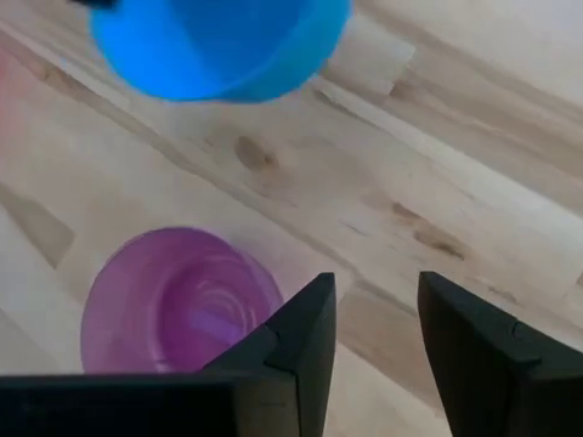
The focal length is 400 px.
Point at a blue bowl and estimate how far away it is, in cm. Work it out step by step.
Pixel: (231, 50)
Edges: (102, 51), (332, 51)
Size in pixels = 332 - 102 = 230 px
Physical size ≈ 9.8 cm
Distance = focal length × physical size / size in pixels = 400 × 9.8 / 230 = 17.0 cm
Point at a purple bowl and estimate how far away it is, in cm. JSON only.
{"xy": [185, 293], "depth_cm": 26.1}
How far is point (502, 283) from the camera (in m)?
0.219
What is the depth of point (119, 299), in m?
0.241
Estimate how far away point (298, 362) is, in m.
0.060
